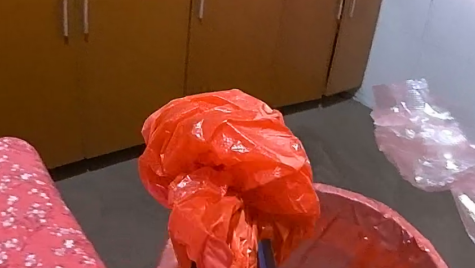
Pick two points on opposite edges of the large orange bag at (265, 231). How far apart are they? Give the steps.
True size ≈ 5.2 cm
Edges: (177, 262), (319, 213)
Apparent size = √((319 - 177)² + (262 - 213)²) = 150 px
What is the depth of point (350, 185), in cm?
125.5
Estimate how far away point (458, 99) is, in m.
1.465
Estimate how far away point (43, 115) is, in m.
0.913
